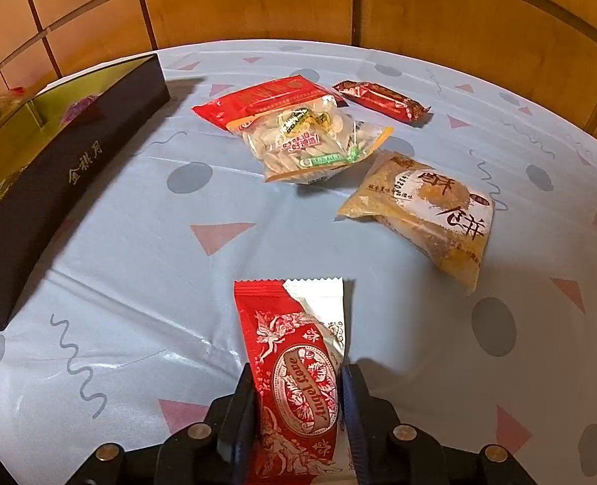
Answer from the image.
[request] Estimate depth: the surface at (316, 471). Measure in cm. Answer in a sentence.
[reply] The camera is separated from the surface at (316, 471) by 8.3 centimeters.
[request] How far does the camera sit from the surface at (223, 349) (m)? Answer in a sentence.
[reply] Relative to the camera, the surface at (223, 349) sits at a depth of 0.125 meters.
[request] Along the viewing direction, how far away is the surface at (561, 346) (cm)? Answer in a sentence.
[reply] Relative to the camera, the surface at (561, 346) sits at a depth of 12.0 centimeters.
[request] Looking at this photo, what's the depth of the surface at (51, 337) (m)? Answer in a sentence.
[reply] From the viewpoint of this photo, the surface at (51, 337) is 0.126 meters away.
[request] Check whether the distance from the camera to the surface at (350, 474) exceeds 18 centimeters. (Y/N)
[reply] N
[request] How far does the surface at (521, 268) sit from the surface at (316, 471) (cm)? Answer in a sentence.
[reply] The direct distance between the surface at (316, 471) and the surface at (521, 268) works out to 15.9 centimeters.
